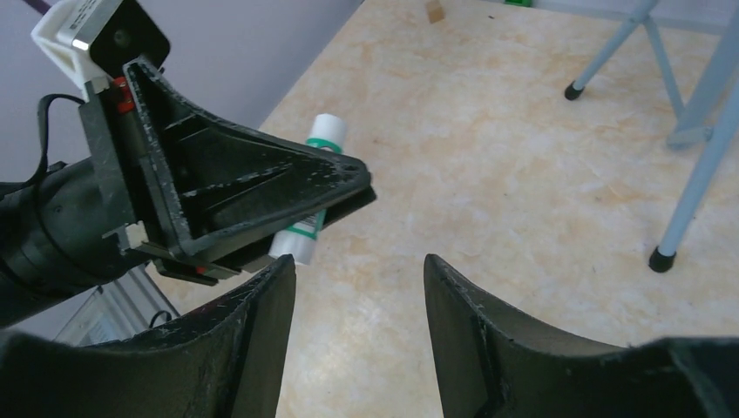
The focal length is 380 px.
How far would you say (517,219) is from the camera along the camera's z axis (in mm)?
452

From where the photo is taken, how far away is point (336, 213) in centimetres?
18.7

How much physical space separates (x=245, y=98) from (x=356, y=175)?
636 millimetres

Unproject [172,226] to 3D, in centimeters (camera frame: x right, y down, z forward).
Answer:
(-7.8, 0.6, 14.8)

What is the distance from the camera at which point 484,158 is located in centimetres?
50.3

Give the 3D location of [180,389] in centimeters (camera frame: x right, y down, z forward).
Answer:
(-2.9, 2.7, 5.7)

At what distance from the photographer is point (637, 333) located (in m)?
0.361

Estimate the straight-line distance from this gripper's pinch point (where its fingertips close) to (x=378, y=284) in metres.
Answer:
0.340

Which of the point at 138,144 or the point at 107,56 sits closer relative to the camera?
the point at 138,144

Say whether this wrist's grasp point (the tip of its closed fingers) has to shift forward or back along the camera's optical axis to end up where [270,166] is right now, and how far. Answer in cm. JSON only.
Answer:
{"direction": "forward", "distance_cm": 2.0}

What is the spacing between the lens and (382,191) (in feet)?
1.773

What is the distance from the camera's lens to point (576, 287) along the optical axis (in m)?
0.397

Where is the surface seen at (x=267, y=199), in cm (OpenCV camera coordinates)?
(-4.4, -0.5, 16.5)

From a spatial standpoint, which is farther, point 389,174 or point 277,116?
point 277,116

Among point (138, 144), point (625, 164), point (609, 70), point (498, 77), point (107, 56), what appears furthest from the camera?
point (498, 77)

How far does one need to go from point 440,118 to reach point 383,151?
0.096 meters

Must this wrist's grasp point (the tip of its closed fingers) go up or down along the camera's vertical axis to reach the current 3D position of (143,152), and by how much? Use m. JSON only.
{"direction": "up", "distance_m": 0.046}

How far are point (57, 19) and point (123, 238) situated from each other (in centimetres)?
12.5

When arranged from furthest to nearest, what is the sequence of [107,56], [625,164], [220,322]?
[625,164] > [107,56] > [220,322]

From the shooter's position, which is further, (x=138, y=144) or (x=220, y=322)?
(x=138, y=144)

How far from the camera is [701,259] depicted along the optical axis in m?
0.367

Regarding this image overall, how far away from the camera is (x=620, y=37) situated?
1.202ft

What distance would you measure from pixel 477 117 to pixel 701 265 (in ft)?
1.003

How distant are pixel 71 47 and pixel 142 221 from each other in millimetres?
106

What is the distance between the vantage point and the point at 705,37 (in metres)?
0.467

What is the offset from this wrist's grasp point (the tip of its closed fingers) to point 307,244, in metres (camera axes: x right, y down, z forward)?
(-0.025, -0.006, 0.024)

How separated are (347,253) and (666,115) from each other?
1.394ft
